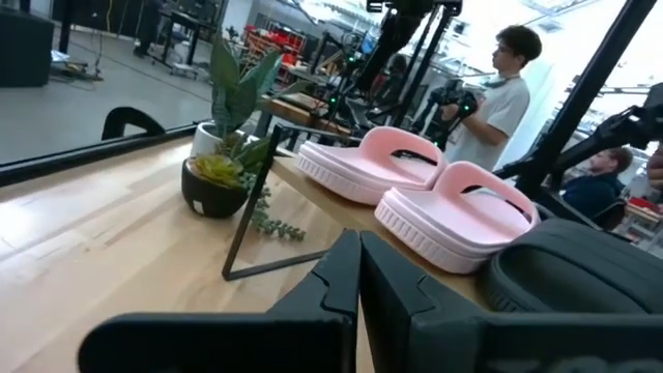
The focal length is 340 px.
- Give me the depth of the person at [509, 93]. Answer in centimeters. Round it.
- 191 centimeters
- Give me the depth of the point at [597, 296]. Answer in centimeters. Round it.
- 19 centimeters
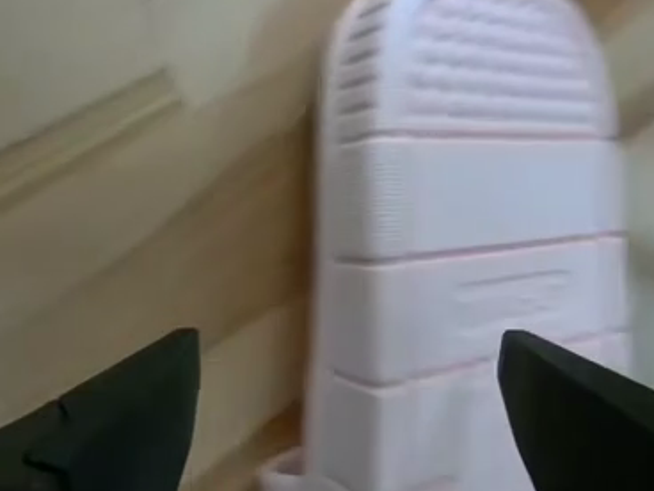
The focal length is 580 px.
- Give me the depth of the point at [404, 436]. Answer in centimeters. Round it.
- 13 centimeters
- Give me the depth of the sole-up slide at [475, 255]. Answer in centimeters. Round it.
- 13 centimeters
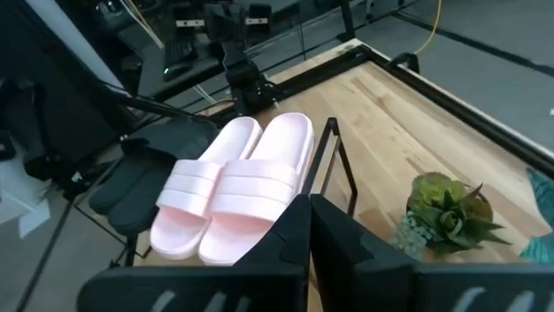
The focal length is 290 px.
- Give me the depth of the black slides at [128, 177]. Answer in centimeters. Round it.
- 50 centimeters
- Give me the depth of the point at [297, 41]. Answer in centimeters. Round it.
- 337 centimeters
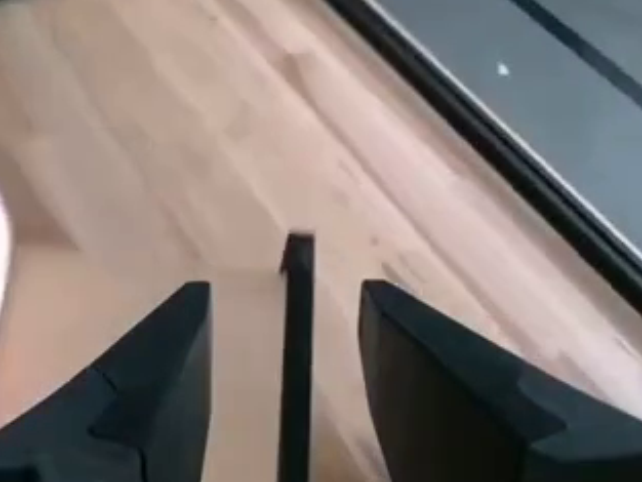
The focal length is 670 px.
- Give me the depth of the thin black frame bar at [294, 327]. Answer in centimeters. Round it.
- 26 centimeters
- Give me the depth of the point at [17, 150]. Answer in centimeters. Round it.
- 50 centimeters
